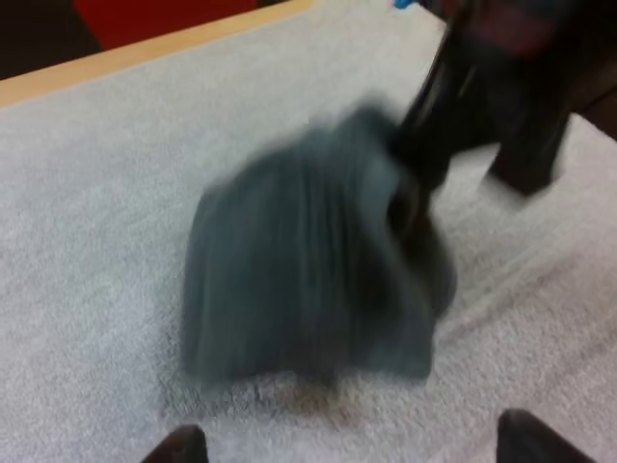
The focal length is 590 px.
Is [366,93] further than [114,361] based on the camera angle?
Yes

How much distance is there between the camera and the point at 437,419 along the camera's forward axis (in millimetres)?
433

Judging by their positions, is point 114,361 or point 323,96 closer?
point 114,361

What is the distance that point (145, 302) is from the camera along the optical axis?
0.468 m

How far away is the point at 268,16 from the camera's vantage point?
29.55 inches

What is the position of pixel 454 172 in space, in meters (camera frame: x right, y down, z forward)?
(0.132, -0.070, 0.586)

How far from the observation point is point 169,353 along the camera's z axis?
0.444 m

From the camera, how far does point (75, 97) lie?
60.3 centimetres

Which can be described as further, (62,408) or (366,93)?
(366,93)

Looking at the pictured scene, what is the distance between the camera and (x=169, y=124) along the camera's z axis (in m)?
0.591

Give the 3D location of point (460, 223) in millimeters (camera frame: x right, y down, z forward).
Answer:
(128, -18, 546)

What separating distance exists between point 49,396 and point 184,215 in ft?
0.605

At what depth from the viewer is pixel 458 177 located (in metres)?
0.581

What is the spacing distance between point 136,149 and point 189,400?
26.2 cm

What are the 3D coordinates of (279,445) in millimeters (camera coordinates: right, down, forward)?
(-30, 141, 411)

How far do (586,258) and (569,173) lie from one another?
0.111 metres

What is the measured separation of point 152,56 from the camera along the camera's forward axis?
671 millimetres

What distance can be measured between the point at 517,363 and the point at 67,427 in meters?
0.337

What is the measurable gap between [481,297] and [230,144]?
0.281 meters

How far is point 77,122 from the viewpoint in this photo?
58.1 cm

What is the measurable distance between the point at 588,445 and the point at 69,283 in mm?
416
